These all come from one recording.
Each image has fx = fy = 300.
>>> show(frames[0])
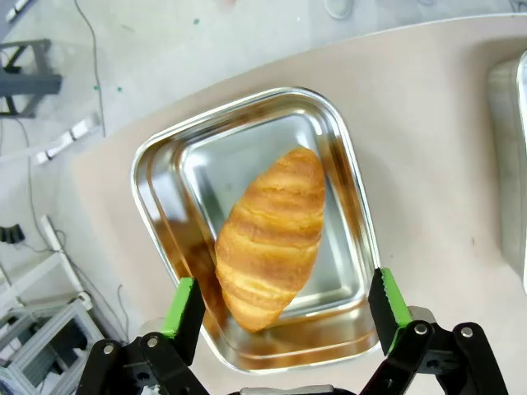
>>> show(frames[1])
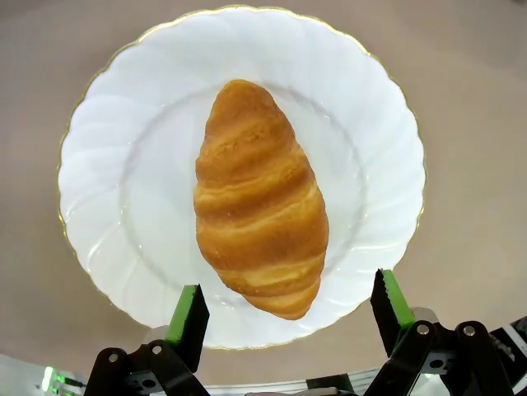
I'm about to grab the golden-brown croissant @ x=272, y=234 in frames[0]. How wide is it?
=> 6.2cm
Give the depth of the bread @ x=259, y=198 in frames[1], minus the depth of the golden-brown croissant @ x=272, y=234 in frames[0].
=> -4.3cm
